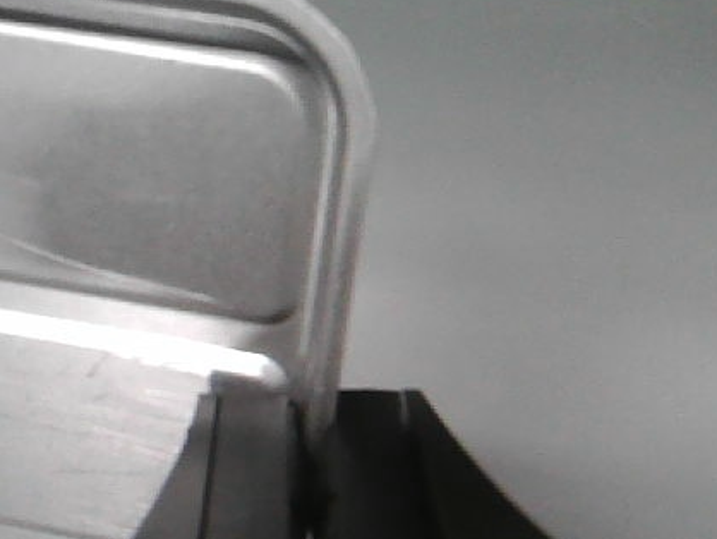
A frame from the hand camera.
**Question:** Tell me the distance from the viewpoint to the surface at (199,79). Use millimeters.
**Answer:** 109mm

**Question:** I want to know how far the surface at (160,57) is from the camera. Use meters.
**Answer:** 0.109m

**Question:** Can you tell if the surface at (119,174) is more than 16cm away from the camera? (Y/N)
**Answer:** N

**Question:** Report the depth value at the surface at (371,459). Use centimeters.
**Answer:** 9.9cm

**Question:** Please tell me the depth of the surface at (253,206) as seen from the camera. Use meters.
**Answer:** 0.115m

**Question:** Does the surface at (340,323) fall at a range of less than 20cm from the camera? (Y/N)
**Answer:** Y

